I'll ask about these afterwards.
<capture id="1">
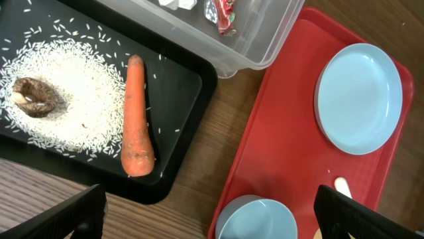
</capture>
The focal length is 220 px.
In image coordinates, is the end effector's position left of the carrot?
No.
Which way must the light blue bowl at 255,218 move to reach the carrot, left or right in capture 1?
Left.
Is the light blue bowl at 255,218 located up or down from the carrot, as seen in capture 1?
Down.
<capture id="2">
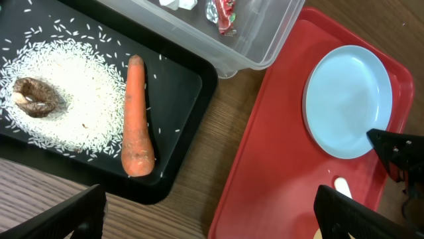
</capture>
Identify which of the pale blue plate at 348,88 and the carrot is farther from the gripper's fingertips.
The pale blue plate.
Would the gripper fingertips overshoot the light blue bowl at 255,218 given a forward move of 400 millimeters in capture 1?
Yes.
